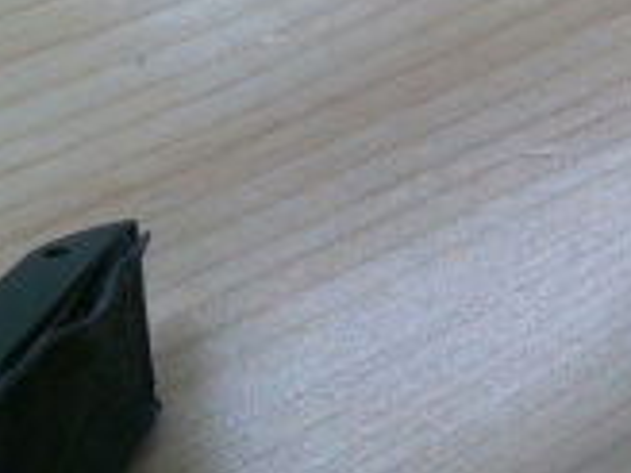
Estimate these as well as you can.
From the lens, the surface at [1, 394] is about 63 millimeters away.
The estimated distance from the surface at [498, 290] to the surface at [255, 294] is 32 millimeters.
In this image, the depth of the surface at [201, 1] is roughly 138 millimeters.
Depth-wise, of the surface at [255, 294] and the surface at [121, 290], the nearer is the surface at [121, 290].
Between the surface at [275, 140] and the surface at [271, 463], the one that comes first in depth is the surface at [271, 463].
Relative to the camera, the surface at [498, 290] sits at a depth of 110 millimeters.
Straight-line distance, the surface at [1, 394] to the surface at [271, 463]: 46 millimeters.
